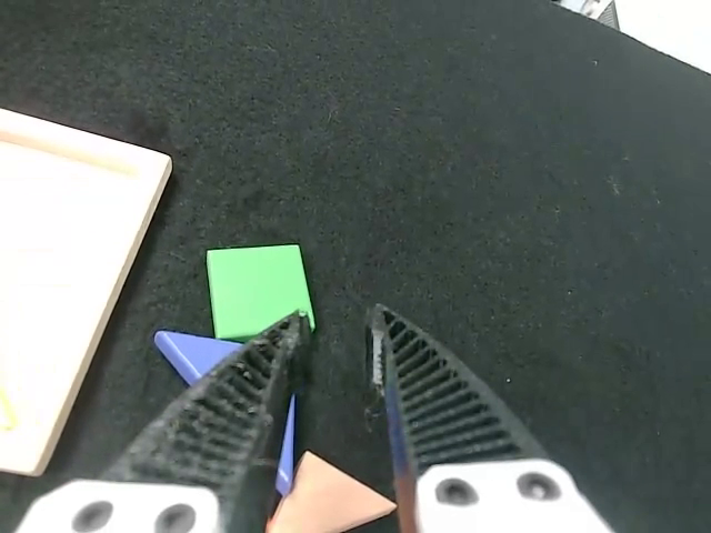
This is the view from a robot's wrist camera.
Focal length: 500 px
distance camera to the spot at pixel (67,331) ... 164 mm
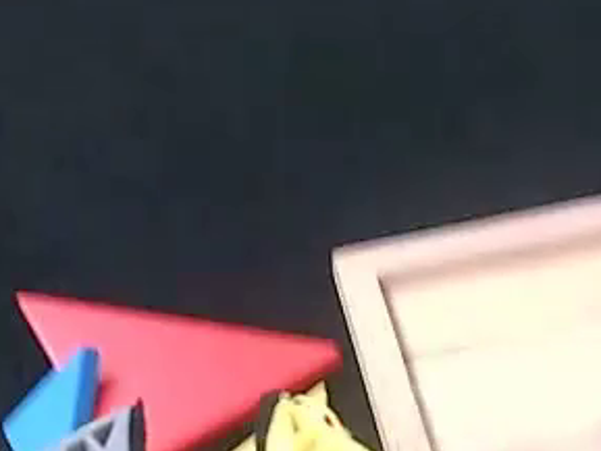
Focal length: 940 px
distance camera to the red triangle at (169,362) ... 254 mm
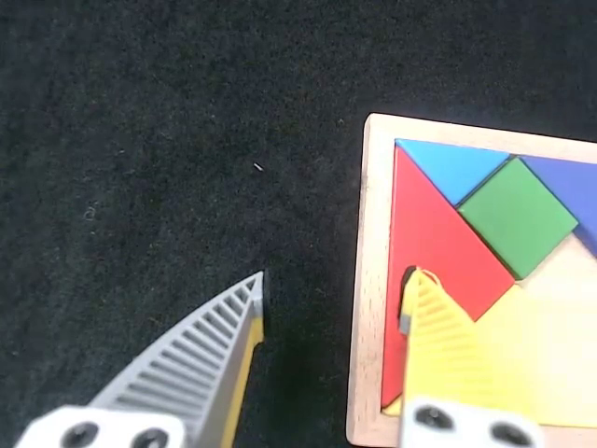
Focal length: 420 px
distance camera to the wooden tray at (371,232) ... 158 mm
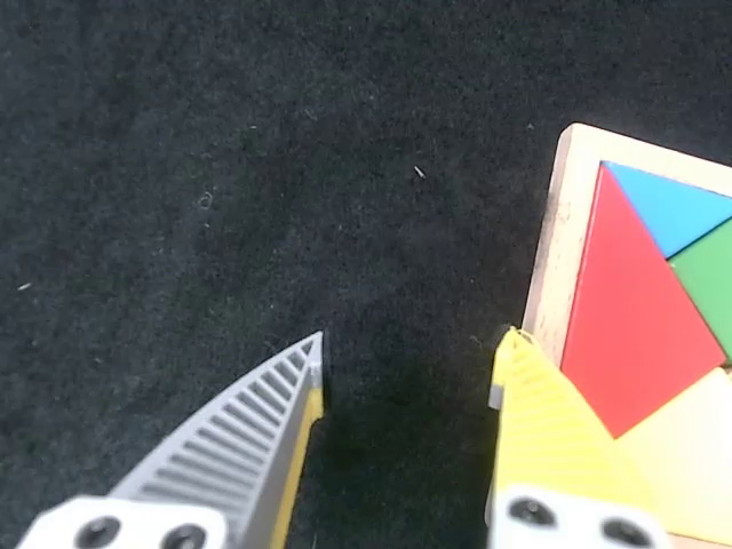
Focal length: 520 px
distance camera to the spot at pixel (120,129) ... 153 mm
